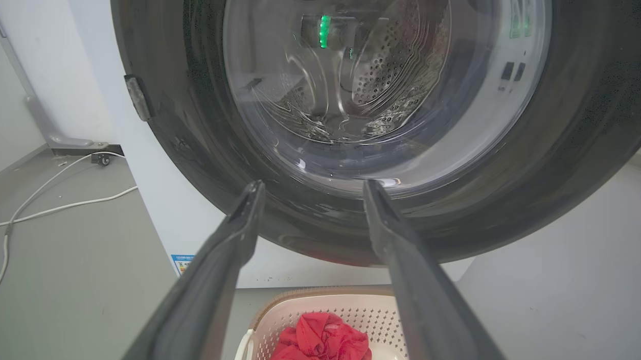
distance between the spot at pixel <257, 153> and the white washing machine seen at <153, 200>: 7.4 inches.
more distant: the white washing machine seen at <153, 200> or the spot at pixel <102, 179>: The spot at pixel <102, 179>.
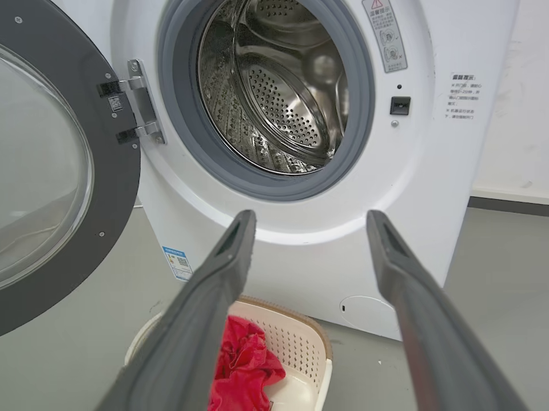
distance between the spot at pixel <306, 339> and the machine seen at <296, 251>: 6.1 inches.
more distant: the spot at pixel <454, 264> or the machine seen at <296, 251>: The spot at pixel <454, 264>.
